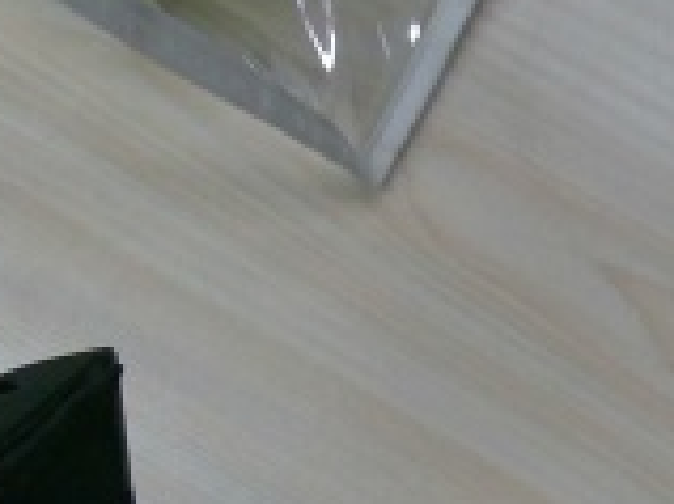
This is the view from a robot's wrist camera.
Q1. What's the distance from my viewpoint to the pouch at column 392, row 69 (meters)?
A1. about 0.285 m

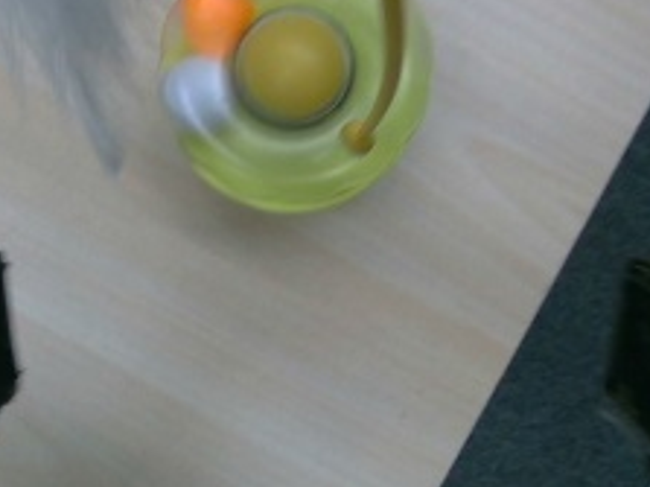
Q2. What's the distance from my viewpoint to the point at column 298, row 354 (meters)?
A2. about 0.252 m

